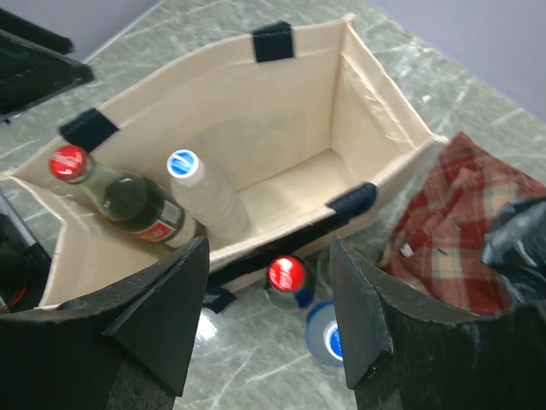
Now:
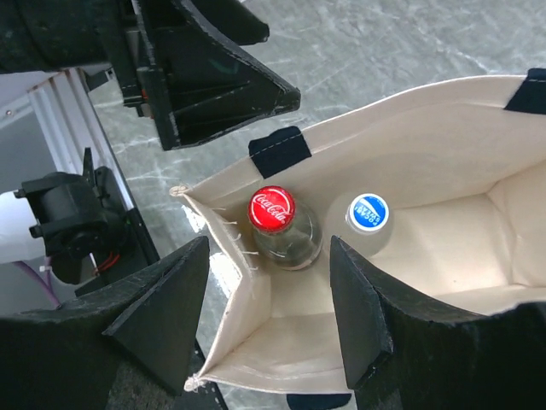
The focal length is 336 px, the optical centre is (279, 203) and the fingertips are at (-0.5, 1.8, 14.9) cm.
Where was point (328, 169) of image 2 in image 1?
[158, 146]
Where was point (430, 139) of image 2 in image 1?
[231, 103]
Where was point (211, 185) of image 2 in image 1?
[36, 166]
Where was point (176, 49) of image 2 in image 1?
out of view
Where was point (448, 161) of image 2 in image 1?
[260, 119]
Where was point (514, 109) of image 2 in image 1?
[263, 61]
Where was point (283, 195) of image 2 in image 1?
[74, 149]
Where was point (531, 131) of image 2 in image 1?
[289, 75]
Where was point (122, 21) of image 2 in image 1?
out of view
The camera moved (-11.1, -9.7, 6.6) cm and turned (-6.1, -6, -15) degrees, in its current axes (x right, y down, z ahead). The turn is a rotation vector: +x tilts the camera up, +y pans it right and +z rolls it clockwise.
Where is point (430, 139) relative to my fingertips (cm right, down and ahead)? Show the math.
Match in image 1: (231, 103)
Lens distortion: small
Without the rotation = (231, 103) rotated by (6.1, 6, 15) degrees = (298, 59)
Shift in x = 298 − 430 = -132 px
Pixels from centre = 298 − 279 = 19 px
Depth = (focal length × move right − pixels from centre × move ahead) / shift = (336 × (-11.1) − 19 × 6.6) / (-132) = (-3729.6 − 125.4) / (-132) = -3855 / (-132) = 29.2 cm
Right of the camera = (x − centre x) × depth / focal length = (430 − 279) × 29.2 / 336 = 13.1 cm
Down from the camera = (y − centre y) × depth / focal length = (139 − 203) × 29.2 / 336 = -5.6 cm
Offset = (right, down, depth) − fingertips = (13.1, -5.6, 29.2) − (-0.5, 1.8, 14.9) = (13.6, -7.4, 14.3) cm
Between the fingers? no
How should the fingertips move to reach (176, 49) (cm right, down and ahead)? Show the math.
Match in image 1: out of view, so can't triangulate
Estimated depth ≈ 16.0 cm
Right of the camera = (x − centre x) × depth / focal length = (176 − 279) × 16.0 / 336 = -4.9 cm
Down from the camera = (y − centre y) × depth / focal length = (49 − 203) × 16.0 / 336 = -7.3 cm
Offset = (right, down, depth) − fingertips = (-4.9, -7.3, 16.0) − (-0.5, 1.8, 14.9) = (-4.4, -9.1, 1.1) cm
Between the fingers? no
